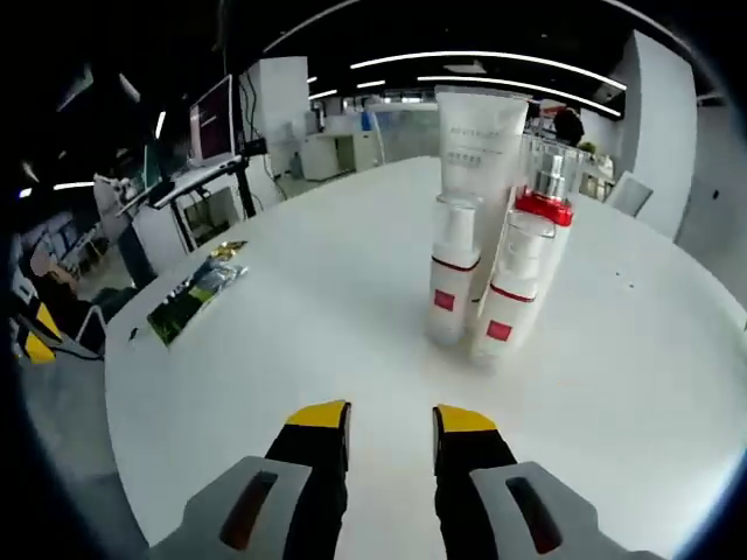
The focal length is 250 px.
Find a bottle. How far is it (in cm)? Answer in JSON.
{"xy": [455, 259], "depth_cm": 14.4}
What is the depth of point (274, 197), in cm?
180.6
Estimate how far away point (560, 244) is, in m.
0.121
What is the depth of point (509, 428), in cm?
13.8
